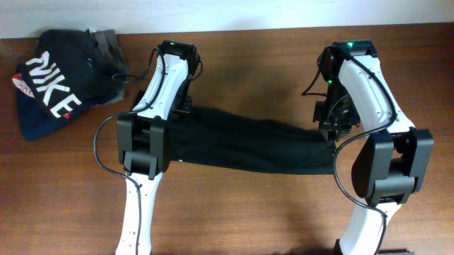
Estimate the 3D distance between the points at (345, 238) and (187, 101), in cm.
51.0
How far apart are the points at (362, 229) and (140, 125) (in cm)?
46.7
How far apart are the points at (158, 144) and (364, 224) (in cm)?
40.7
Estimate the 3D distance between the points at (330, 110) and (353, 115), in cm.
6.3
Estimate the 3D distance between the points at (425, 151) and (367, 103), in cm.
11.4
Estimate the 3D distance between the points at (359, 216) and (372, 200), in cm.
8.7
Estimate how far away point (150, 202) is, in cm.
67.6
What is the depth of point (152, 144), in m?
0.612
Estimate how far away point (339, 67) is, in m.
0.629
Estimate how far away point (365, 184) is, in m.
0.525
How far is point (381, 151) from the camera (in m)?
0.486
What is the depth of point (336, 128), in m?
0.749
